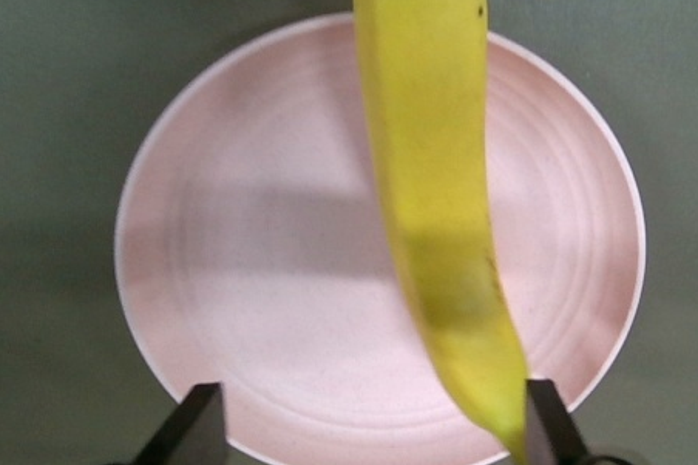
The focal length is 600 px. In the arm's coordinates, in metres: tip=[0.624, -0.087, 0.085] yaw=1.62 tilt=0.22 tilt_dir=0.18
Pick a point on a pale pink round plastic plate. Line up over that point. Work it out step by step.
Pale pink round plastic plate: at (258, 275)
Spot straight below the gripper: (379, 268)
Gap right in the picture ≈ -0.048 m
Gap up in the picture ≈ -0.002 m
Picture right, in the arm's axes = (cos(yaw), sin(yaw)) = (cos(1.62), sin(1.62)) = (-0.049, 0.999)
Picture up, in the arm's axes = (-sin(yaw), cos(yaw)) = (-0.999, -0.049)
Move = gap right × picture right + gap up × picture up = -0.048 × (-0.049, 0.999) + (-0.002) × (-0.999, -0.049) = (0.004, -0.048) m
New position = tip + move = (0.624, -0.087) + (0.004, -0.048) = (0.628, -0.135) m
Distance to move = √(0.004² + (-0.048)²) = 0.048 m
Lined up to begin with (within 0.02 m)? 0.048 ≥ 0.02, so no
